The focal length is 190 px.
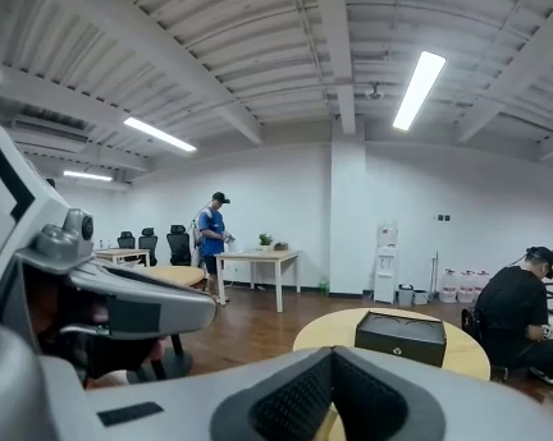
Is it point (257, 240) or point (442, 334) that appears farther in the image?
point (257, 240)

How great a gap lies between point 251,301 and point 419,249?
2748 mm

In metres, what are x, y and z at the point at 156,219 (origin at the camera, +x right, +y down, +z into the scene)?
(-2.935, -0.105, 4.680)

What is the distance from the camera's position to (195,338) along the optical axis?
1771 millimetres

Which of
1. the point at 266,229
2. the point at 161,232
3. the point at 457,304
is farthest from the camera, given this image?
the point at 161,232

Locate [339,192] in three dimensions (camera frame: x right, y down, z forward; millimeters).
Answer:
(947, -452, 2867)

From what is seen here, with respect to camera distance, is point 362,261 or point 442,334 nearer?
point 442,334

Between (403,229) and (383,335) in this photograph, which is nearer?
(383,335)

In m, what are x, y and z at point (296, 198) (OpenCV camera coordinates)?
(0.327, -0.372, 3.313)

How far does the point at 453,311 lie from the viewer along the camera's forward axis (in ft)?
5.53

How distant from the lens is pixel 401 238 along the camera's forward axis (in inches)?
100.62

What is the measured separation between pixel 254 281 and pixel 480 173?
14.469ft

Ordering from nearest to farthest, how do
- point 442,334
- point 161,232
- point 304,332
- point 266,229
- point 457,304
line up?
point 442,334, point 304,332, point 457,304, point 266,229, point 161,232

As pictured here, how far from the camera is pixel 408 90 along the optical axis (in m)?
1.38

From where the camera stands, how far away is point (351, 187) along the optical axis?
280.1cm

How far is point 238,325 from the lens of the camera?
2069 mm

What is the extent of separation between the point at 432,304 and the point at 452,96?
299.4cm

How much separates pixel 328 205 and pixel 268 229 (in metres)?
1.14

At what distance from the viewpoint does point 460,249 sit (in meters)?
2.12

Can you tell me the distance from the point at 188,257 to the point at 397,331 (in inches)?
161.31

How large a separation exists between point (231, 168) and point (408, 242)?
345.8 centimetres

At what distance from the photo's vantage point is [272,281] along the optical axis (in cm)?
339.0

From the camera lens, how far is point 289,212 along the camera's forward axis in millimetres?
3344
